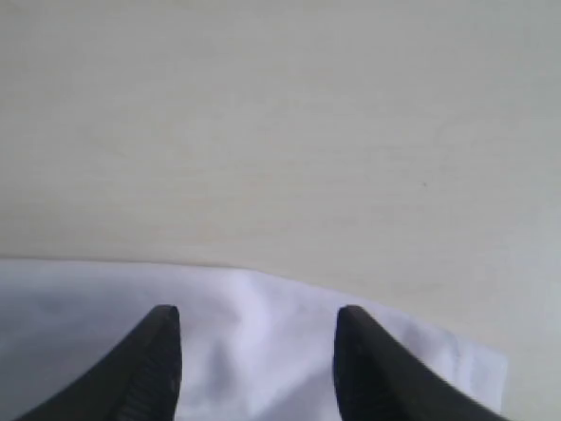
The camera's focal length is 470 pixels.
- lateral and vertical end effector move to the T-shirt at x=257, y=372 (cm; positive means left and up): 0, -5
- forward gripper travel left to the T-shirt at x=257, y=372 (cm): 4
